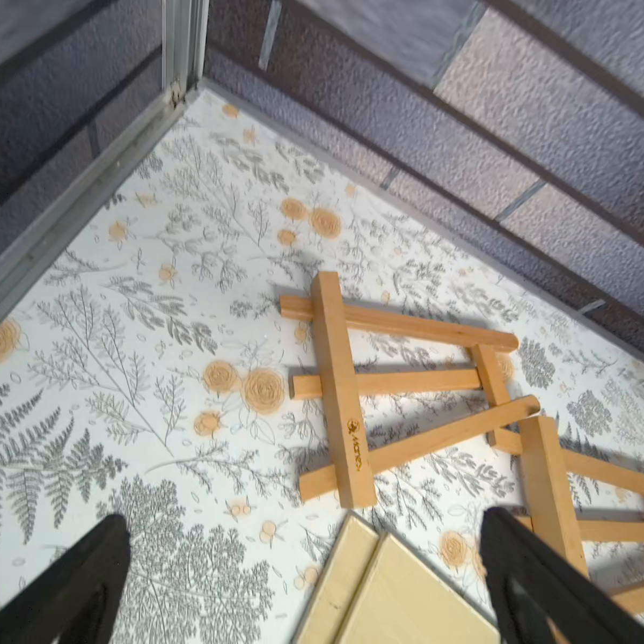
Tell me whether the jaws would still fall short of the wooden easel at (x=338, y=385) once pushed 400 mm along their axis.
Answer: No
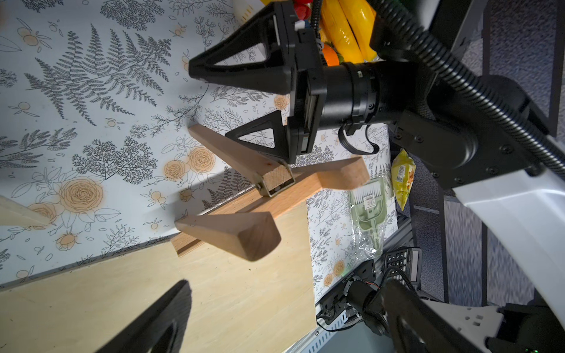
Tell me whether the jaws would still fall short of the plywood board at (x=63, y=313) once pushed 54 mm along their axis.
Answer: Yes
